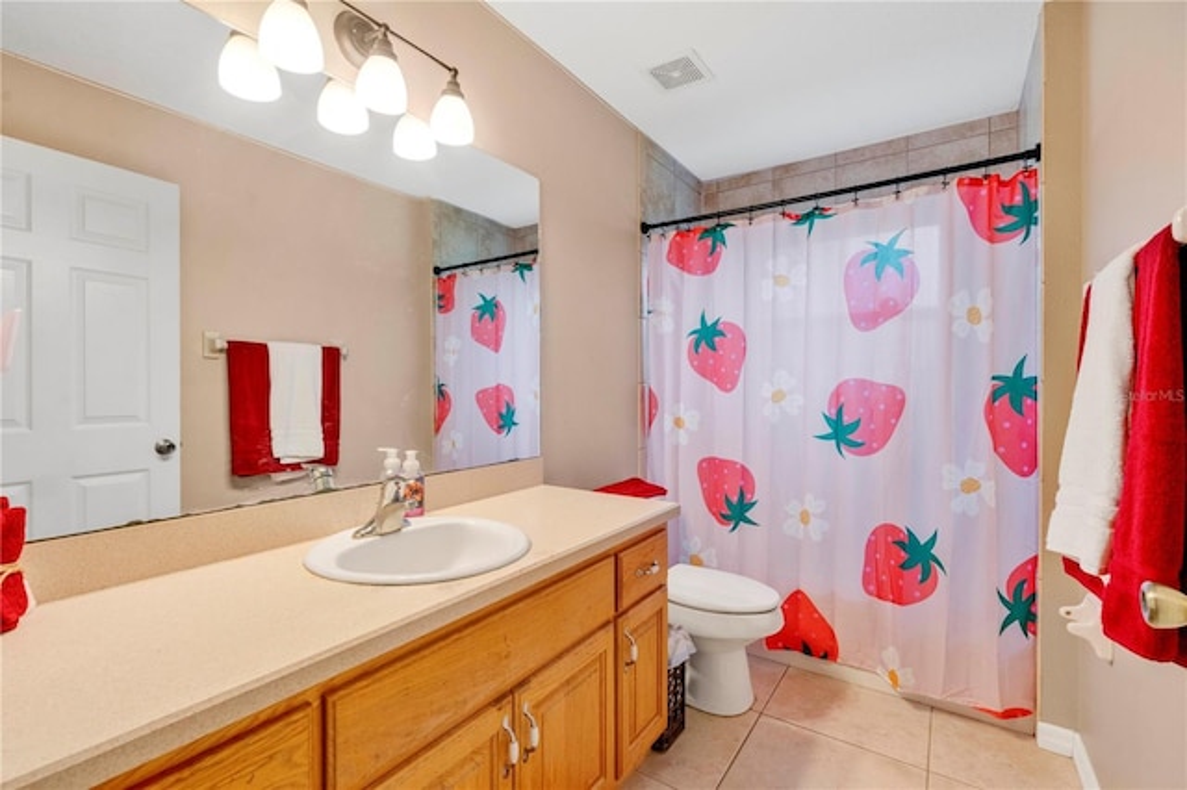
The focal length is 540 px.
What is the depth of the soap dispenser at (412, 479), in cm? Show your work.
Edges: (410, 449), (416, 517)
Actual size: about 16.8 cm
Size in pixels = sqrt((416 - 410)^2 + (517 - 449)^2) = 68 px
Depth = focal length * actual size / size in pixels = 540 * 16.8 / 68 = 133.4 cm
